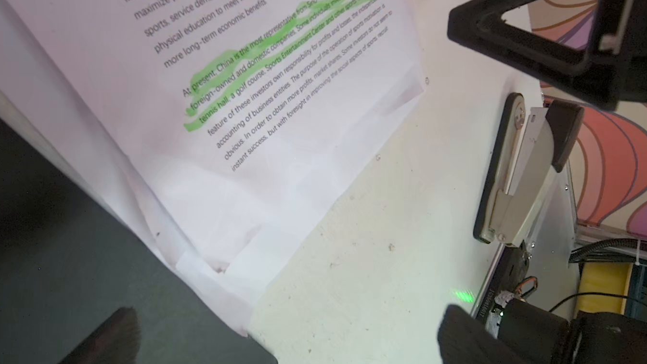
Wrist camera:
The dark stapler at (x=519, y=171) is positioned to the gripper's right.
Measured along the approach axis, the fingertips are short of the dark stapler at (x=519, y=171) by 22 cm.
